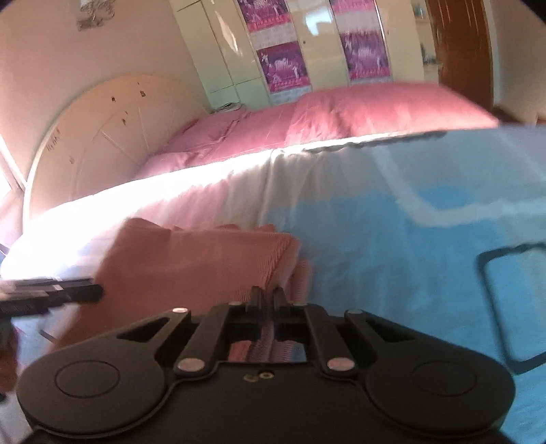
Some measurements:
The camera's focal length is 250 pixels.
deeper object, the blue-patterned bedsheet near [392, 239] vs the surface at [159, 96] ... the surface at [159, 96]
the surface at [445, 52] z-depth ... 158.8 cm
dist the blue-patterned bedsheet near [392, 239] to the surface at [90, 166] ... 128.5 cm
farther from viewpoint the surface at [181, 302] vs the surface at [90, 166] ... the surface at [90, 166]
